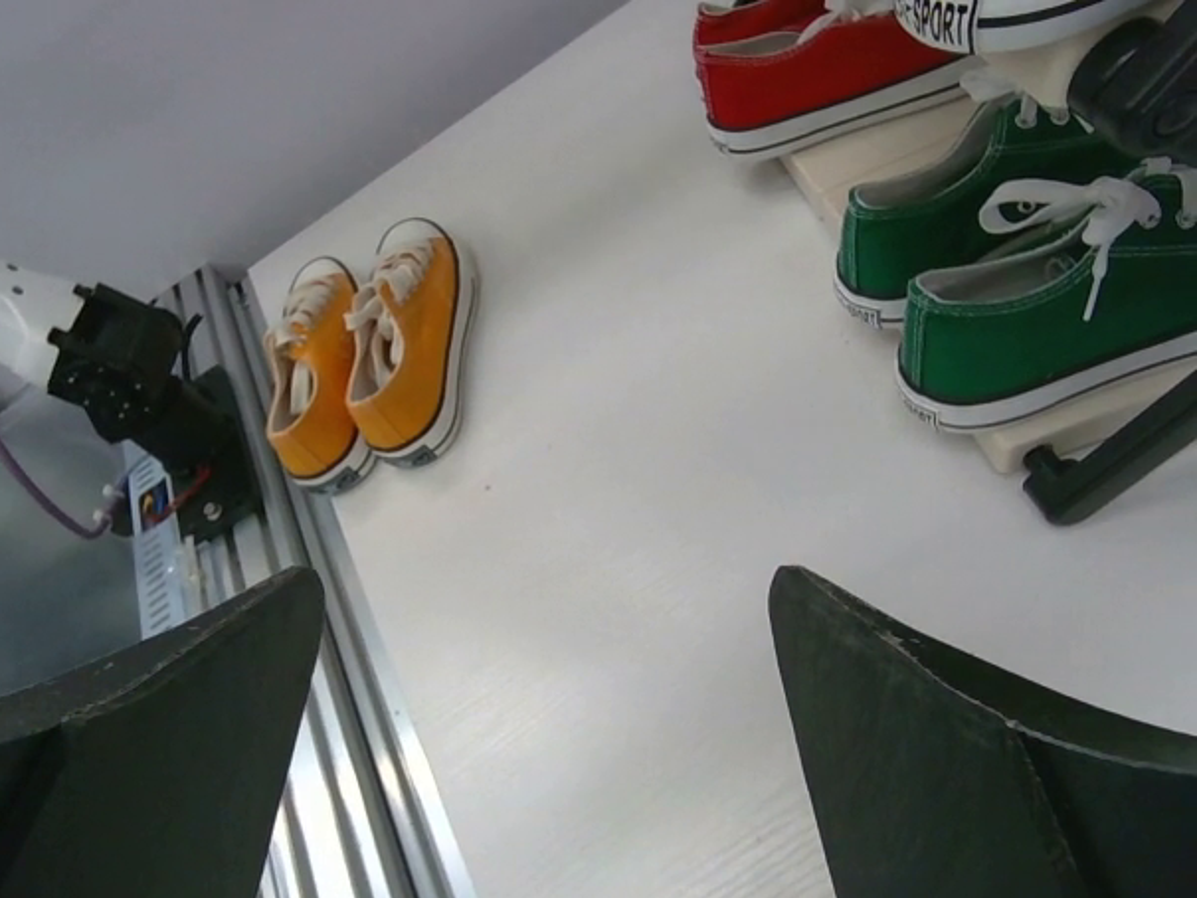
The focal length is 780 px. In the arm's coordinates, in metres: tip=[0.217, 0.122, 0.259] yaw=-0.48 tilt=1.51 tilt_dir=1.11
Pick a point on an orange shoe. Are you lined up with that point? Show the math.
Orange shoe: at (311, 430)
Spot straight below the gripper: (751, 846)
Gap right in the picture ≈ -0.250 m
Gap up in the picture ≈ 0.270 m
Picture right, in the arm's axes = (cos(yaw), sin(yaw)) = (cos(-0.48), sin(-0.48)) = (0.887, -0.462)
Picture up, in the arm's axes = (-sin(yaw), cos(yaw)) = (0.462, 0.887)
Move = gap right × picture right + gap up × picture up = -0.250 × (0.887, -0.462) + 0.270 × (0.462, 0.887) = (-0.097, 0.355) m
New position = tip + move = (0.217, 0.122) + (-0.097, 0.355) = (0.120, 0.477) m
Distance to move = √((-0.097)² + 0.355²) = 0.368 m
Lined up (within 0.02 m)? 0.368 ≥ 0.02, so no
